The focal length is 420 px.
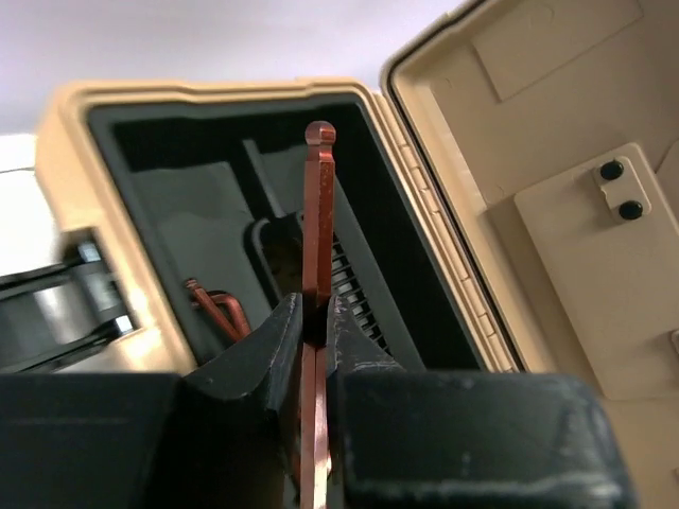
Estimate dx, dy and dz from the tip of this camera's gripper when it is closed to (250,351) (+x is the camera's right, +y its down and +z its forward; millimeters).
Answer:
(-13, 4, -57)

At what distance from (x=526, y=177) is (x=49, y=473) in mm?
342

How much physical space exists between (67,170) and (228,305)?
0.109 meters

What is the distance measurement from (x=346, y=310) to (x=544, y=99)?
25.7 cm

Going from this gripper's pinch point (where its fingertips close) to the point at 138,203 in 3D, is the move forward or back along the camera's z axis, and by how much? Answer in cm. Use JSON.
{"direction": "forward", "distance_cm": 4.7}

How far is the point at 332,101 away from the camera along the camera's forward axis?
302 mm

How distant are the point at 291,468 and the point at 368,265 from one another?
0.839ft

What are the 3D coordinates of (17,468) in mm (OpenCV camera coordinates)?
(-23, 15, 30)

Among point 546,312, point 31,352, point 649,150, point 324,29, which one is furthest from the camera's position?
point 324,29

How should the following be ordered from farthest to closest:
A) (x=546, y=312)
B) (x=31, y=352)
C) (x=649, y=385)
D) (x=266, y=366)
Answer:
1. (x=546, y=312)
2. (x=649, y=385)
3. (x=31, y=352)
4. (x=266, y=366)

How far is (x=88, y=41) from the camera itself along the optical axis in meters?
0.284

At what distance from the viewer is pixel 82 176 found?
0.183 metres

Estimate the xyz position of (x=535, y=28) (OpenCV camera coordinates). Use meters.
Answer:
(0.141, -0.159, 0.284)

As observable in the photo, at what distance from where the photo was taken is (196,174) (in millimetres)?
270

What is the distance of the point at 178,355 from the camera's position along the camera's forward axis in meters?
0.185

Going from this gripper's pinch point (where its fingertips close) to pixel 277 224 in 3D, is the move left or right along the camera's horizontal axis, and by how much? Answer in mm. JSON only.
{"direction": "left", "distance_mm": 28}

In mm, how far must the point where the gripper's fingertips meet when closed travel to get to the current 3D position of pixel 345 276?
110

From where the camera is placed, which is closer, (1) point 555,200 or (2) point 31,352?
(2) point 31,352

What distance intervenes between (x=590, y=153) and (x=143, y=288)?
11.46 inches

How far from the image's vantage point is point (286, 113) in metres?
0.277

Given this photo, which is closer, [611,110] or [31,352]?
[31,352]

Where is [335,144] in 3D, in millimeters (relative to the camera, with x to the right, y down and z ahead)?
(4, -93, 341)

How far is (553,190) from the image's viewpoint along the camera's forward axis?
29.5 centimetres

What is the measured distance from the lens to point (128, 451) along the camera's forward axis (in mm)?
30

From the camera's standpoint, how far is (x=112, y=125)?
0.656 ft

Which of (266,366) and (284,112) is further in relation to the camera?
(284,112)

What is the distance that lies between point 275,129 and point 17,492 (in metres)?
0.280
